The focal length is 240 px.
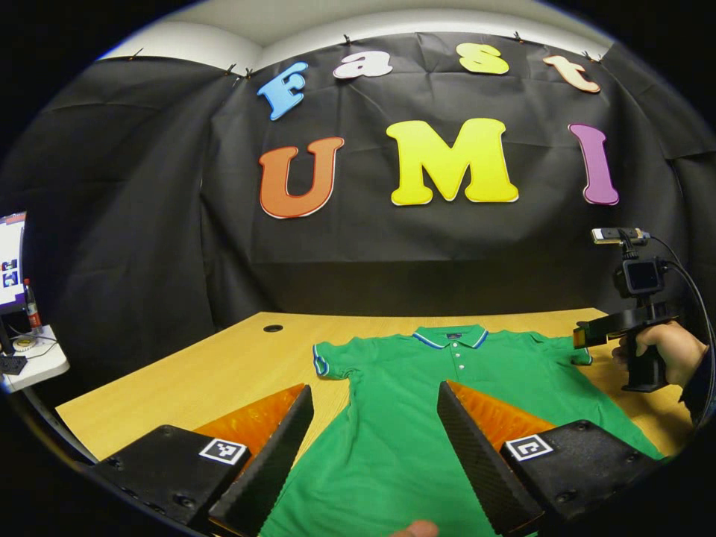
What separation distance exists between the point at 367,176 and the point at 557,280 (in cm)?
62.2

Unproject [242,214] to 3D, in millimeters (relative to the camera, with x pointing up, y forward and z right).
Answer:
(198, 696, -377)

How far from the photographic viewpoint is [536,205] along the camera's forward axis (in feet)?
1.51

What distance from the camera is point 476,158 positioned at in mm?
502

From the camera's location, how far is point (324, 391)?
312mm

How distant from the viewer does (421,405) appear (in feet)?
0.85

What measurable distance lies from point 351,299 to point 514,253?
1.498 ft

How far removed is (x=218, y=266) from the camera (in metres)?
0.73

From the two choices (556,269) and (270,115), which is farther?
(270,115)

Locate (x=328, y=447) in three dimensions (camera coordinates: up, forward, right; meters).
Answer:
(-0.219, 0.190, -0.039)

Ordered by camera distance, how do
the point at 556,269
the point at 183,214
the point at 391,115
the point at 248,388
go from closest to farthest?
1. the point at 248,388
2. the point at 556,269
3. the point at 391,115
4. the point at 183,214

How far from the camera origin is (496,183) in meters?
0.49

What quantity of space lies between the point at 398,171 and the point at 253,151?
51.8cm

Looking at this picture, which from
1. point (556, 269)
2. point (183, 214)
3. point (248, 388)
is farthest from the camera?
point (183, 214)

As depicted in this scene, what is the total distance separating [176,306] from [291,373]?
1.909ft

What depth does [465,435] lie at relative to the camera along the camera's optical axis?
70mm

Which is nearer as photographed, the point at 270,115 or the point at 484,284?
the point at 484,284

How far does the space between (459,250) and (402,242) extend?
14.7 centimetres

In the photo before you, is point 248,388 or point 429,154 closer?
point 248,388

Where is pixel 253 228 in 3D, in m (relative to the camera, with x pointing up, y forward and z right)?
(0.142, 0.693, -0.331)

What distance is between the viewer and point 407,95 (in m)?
0.54

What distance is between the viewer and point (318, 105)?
631mm

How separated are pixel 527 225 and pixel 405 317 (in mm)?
423
